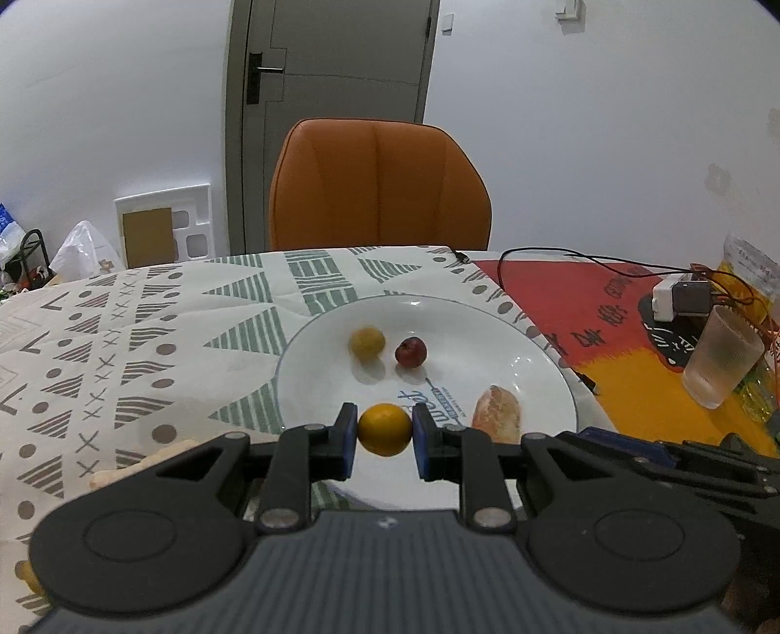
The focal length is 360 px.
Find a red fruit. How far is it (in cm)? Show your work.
Position in the image: (410, 355)
Opposite edges: (400, 365), (423, 342)
Apparent size = sqrt((423 - 400)**2 + (365 - 342)**2) = 33 px
Physical size ~ 2.6 cm
Distance from the camera = focal length * physical size / apparent size = 360 * 2.6 / 33 = 28.4 cm
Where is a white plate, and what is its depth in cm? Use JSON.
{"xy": [475, 350], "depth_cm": 30.2}
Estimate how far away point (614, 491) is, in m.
0.060
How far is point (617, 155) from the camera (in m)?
0.683
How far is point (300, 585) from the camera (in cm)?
4.2
